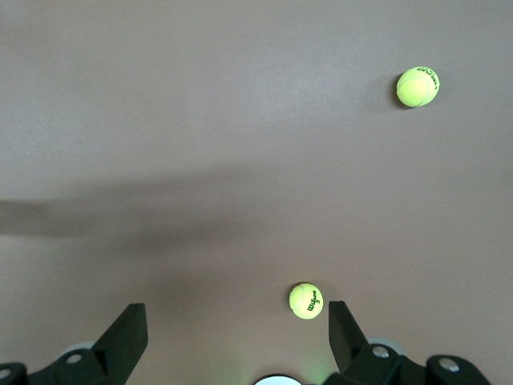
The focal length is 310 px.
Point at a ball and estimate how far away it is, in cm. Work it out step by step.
Pixel: (419, 83)
Edge pixels: (418, 66), (418, 106)
Apparent span = 106 − 66 = 40 px
True span ≈ 6.5 cm
Depth = focal length × true span / apparent span = 310 × 6.5 / 40 = 50.4 cm
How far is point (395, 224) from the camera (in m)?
0.630
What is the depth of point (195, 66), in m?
0.562
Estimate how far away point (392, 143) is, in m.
0.594
